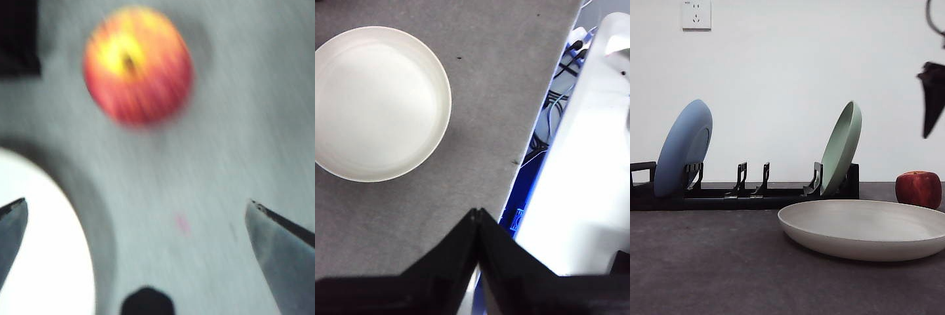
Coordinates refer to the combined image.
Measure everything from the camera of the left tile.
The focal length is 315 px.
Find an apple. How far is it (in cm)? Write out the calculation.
Pixel: (138, 64)
Endpoints: (102, 23), (174, 112)
Span in pixels = √((174 - 102)² + (112 - 23)²) = 114 px
Physical span ≈ 7.6 cm
Depth = focal length × physical span / span in pixels = 315 × 7.6 / 114 = 21.0 cm
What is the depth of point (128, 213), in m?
0.249
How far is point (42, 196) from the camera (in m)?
0.249
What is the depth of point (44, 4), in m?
0.284
